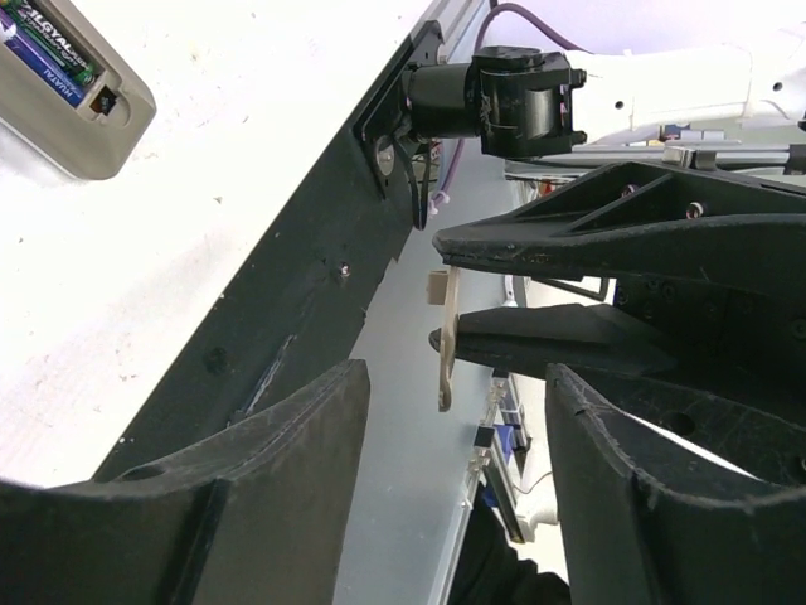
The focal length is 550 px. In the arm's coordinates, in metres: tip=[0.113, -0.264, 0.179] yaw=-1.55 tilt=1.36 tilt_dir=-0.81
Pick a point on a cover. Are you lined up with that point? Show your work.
Cover: pixel (443, 340)
Going straight down, the gripper lands at: (16, 331)
Gap right in the picture ≈ 0.014 m
Gap up in the picture ≈ 0.005 m
Picture right, in the arm's axes = (cos(yaw), sin(yaw)) = (cos(-1.55), sin(-1.55)) = (0.021, -1.000)
Picture up, in the arm's axes = (-sin(yaw), cos(yaw)) = (1.000, 0.021)
Move = gap right · picture right + gap up · picture up = 0.014 · (0.021, -1.000) + 0.005 · (1.000, 0.021) = (0.005, -0.014) m
Goal = tip + move = (0.113, -0.264) + (0.005, -0.014) = (0.118, -0.278) m
Distance to move = √(0.005² + (-0.014)²) = 0.015 m
Lined up (within 0.02 m)? 0.015 < 0.02, so yes
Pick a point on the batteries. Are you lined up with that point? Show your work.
Batteries: pixel (51, 49)
Going straight down, the gripper lands at: (16, 331)
Gap right in the picture ≈ 0.009 m
Gap up in the picture ≈ 0.098 m
Picture right, in the arm's axes = (cos(yaw), sin(yaw)) = (cos(-1.55), sin(-1.55)) = (0.021, -1.000)
Picture up, in the arm's axes = (-sin(yaw), cos(yaw)) = (1.000, 0.021)
Move = gap right · picture right + gap up · picture up = 0.009 · (0.021, -1.000) + 0.098 · (1.000, 0.021) = (0.098, -0.007) m
Goal = tip + move = (0.113, -0.264) + (0.098, -0.007) = (0.211, -0.271) m
Distance to move = √(0.098² + (-0.007)²) = 0.098 m
Lined up (within 0.02 m)? 0.098 ≥ 0.02, so no
